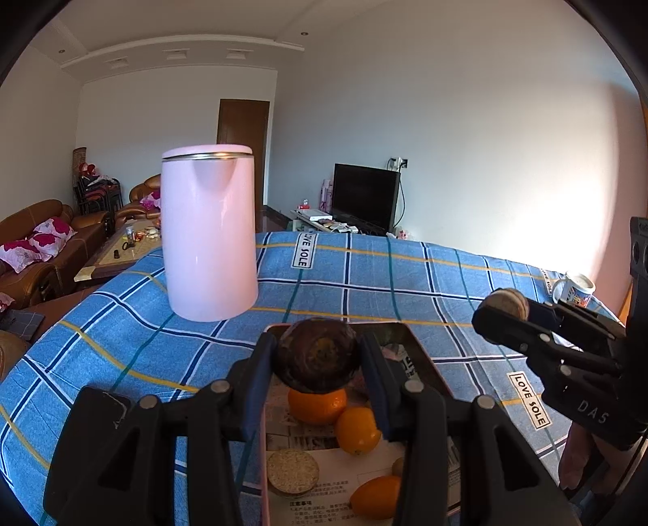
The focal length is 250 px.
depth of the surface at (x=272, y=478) 4.4 inches
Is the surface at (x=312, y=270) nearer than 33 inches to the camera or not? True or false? True
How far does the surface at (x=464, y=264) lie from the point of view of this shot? 17.4 inches
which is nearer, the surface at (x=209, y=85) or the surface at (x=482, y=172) The surface at (x=482, y=172)
